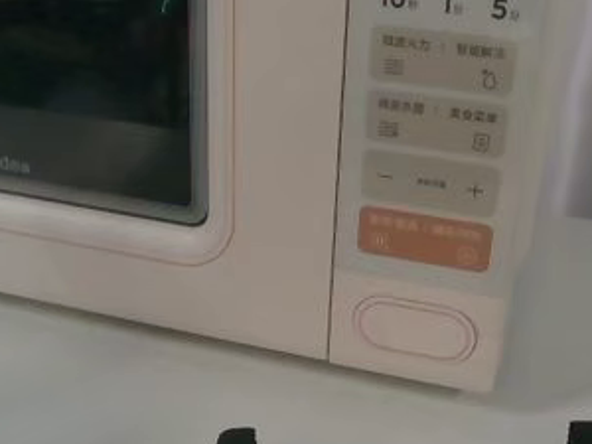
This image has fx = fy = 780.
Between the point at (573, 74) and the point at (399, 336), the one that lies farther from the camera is the point at (573, 74).
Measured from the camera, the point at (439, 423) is 36.1 cm away.
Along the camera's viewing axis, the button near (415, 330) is 35.7 cm out.
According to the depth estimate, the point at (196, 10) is 33.4 cm from the camera.
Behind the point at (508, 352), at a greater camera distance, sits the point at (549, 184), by 24.7 cm.
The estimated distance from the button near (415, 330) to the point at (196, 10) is 17.2 cm.
